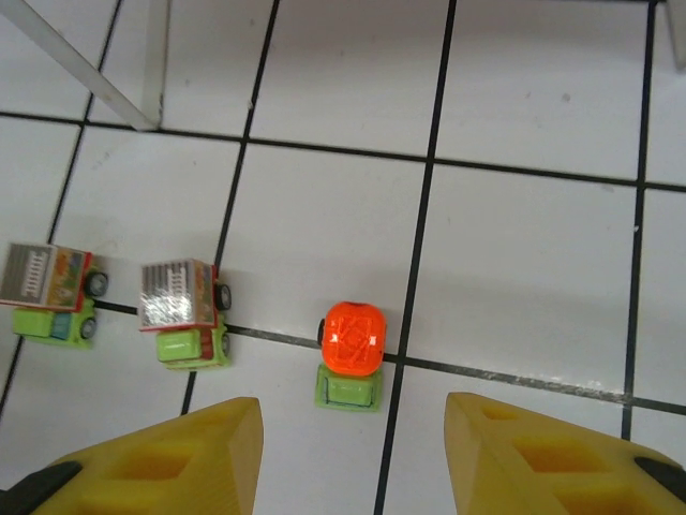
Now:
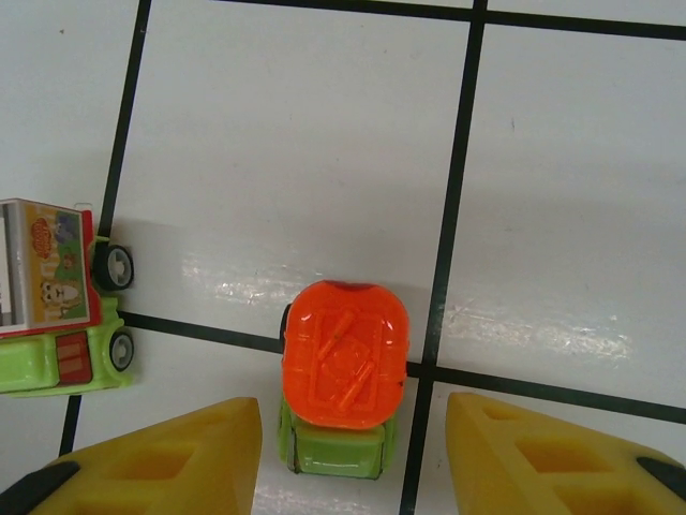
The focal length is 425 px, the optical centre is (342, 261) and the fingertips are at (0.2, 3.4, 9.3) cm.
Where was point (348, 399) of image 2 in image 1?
[354, 358]
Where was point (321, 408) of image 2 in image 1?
[341, 363]
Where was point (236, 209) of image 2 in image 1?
[292, 266]
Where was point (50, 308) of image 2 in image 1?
[201, 315]
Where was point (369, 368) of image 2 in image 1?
[365, 343]
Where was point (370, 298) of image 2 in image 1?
[366, 310]
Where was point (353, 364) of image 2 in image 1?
[357, 341]
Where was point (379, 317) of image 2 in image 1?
[370, 318]
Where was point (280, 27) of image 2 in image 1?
[318, 164]
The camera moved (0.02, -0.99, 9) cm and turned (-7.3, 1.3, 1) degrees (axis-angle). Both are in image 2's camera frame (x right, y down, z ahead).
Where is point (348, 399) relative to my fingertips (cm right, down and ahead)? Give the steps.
Same point in image 1: (354, 358)
Lens distortion: small
Without the rotation = (354, 358) rotated by (7.3, -1.3, -1) degrees = (345, 302)
Shift in y = 302 - 399 = -97 px
Pixels from centre = 302 - 261 = 41 px
Depth = (focal length · move down - pixels from centre · move ahead) / shift = (425 · (-0.99) - 41 · 9) / (-97) = (-420.75 - 369) / (-97) = -789.75 / (-97) = 8.1 cm
Right of the camera = (x - centre x) · depth / focal length = (348 - 342) · 8.1 / 425 = 0.1 cm
Down from the camera = (y - centre y) · depth / focal length = (399 - 261) · 8.1 / 425 = 2.6 cm
Offset = (right, down, depth) - fingertips = (0.1, 2.6, 8.1) - (0.2, 3.4, 9.3) = (-0.1, -0.8, -1.2) cm
Would the fingertips close on that exact spot? maybe
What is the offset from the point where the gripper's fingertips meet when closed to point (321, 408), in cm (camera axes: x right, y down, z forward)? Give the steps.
Same point in image 1: (341, 363)
Lens distortion: small
Without the rotation = (341, 363) rotated by (7.3, -1.3, -1) degrees = (333, 307)
Shift in y = 307 - 408 = -101 px
Pixels from centre = 307 - 261 = 46 px
Depth = (focal length · move down - pixels from centre · move ahead) / shift = (425 · (-0.99) - 46 · 9) / (-101) = (-420.75 - 414) / (-101) = -834.75 / (-101) = 8.3 cm
Right of the camera = (x - centre x) · depth / focal length = (321 - 342) · 8.3 / 425 = -0.4 cm
Down from the camera = (y - centre y) · depth / focal length = (408 - 261) · 8.3 / 425 = 2.9 cm
Offset = (right, down, depth) - fingertips = (-0.4, 2.9, 8.3) - (0.2, 3.4, 9.3) = (-0.6, -0.5, -1.0) cm
Would the fingertips close on that exact spot? yes
